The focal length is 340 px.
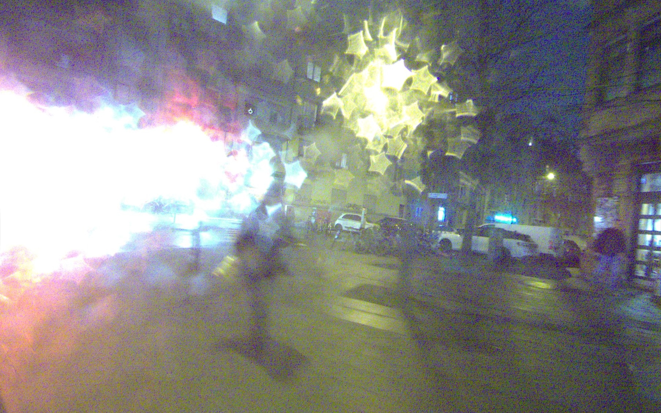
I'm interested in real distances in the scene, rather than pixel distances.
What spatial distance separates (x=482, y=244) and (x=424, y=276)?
9.34 metres

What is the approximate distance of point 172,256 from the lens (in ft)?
25.6

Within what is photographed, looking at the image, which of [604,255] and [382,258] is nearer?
[604,255]

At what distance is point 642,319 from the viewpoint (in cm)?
611

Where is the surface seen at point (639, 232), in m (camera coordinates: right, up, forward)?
(9.34, -0.49, 10.34)

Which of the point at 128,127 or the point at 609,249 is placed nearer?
the point at 609,249

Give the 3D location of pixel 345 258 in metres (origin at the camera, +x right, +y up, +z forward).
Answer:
(0.42, -1.29, 10.60)

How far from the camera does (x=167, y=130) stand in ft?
70.6

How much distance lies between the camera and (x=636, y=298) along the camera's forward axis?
26.9ft

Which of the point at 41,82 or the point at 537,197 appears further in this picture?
the point at 537,197

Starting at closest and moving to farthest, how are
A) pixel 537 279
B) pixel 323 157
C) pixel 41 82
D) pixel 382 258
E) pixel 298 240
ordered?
pixel 298 240 → pixel 537 279 → pixel 382 258 → pixel 41 82 → pixel 323 157

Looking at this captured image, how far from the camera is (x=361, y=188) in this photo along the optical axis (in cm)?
3231

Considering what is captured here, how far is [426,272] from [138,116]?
63.7 feet

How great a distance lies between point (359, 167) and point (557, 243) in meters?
18.5

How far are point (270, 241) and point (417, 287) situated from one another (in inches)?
177

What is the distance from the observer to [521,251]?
15059 millimetres

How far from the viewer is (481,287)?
782 centimetres

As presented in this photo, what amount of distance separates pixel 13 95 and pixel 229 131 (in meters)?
11.3

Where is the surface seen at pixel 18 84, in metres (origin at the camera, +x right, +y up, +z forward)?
(-16.54, 6.68, 17.93)

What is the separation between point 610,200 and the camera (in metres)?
11.1

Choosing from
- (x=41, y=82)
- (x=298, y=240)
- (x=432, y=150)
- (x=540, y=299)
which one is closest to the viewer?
(x=298, y=240)

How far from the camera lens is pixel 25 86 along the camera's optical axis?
59.7 ft

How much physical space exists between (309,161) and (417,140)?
22.1m
